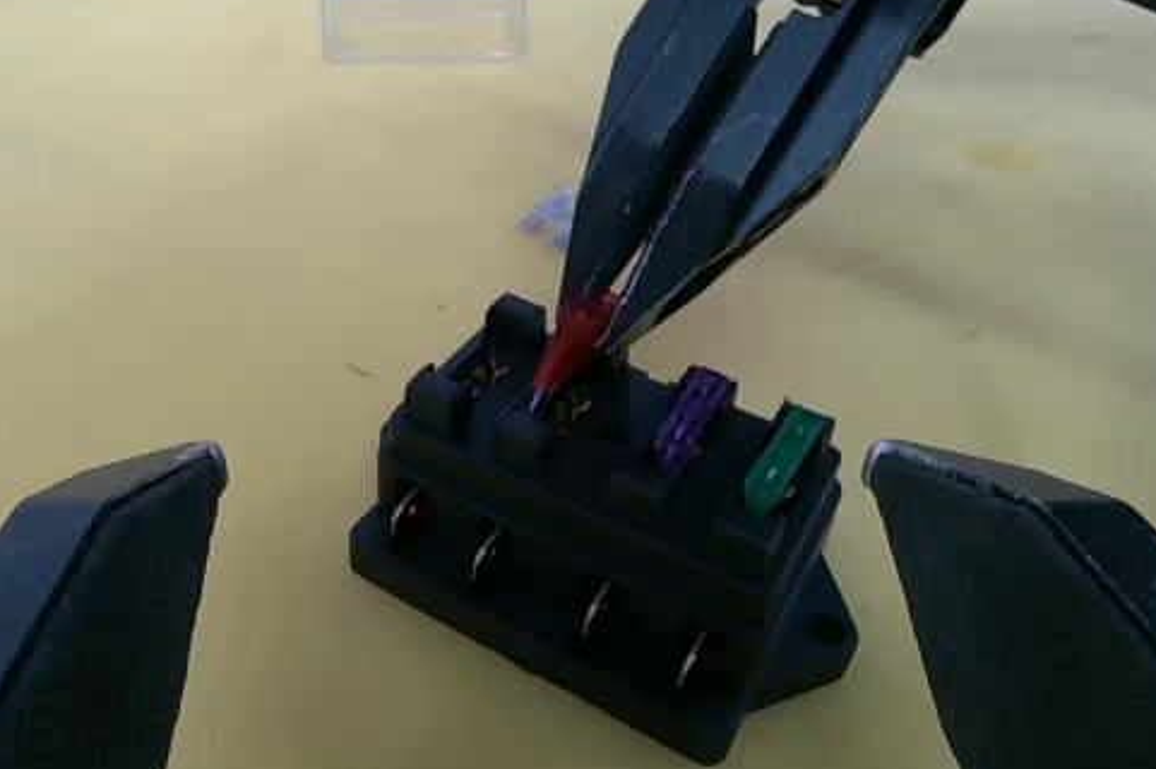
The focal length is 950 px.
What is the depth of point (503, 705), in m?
0.138
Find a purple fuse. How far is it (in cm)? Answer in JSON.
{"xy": [705, 390], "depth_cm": 13.3}
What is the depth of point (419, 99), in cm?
29.5
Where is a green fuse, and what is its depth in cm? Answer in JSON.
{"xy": [770, 479], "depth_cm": 12.2}
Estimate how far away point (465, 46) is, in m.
0.313
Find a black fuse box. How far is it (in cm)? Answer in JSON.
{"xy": [626, 575], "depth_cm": 12.7}
